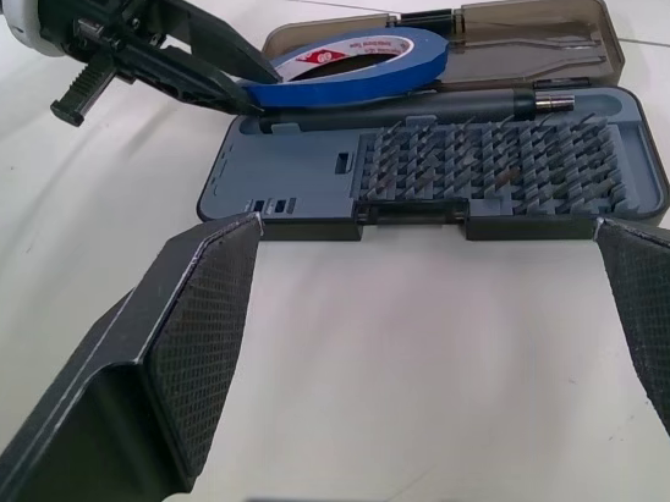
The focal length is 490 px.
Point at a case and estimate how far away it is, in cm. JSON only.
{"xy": [538, 178], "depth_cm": 20.4}
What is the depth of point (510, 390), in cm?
16.6
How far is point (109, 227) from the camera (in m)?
0.257
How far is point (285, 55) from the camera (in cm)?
29.3
